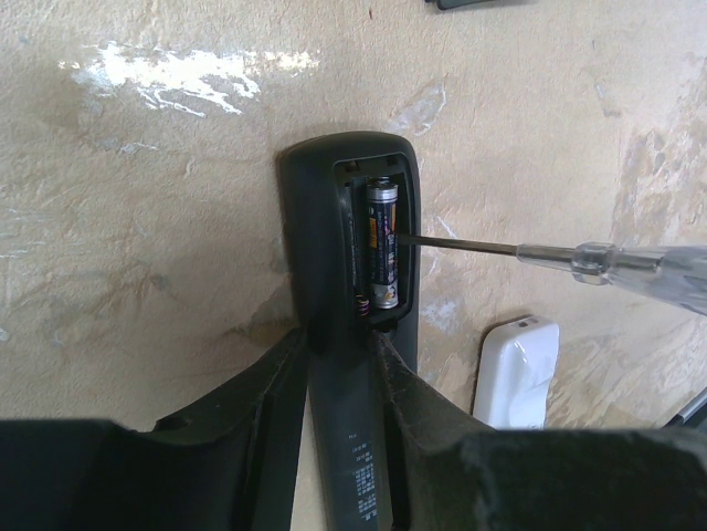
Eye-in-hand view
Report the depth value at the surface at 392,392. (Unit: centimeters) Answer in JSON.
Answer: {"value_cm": 9.2}
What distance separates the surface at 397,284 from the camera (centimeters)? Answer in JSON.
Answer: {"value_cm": 14.8}
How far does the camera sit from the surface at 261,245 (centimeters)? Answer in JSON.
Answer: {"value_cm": 13.9}
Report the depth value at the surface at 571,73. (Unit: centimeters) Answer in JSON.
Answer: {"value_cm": 19.9}
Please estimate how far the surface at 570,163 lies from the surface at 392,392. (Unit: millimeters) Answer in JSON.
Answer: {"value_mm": 180}
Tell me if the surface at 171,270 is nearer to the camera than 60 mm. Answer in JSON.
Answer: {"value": false}
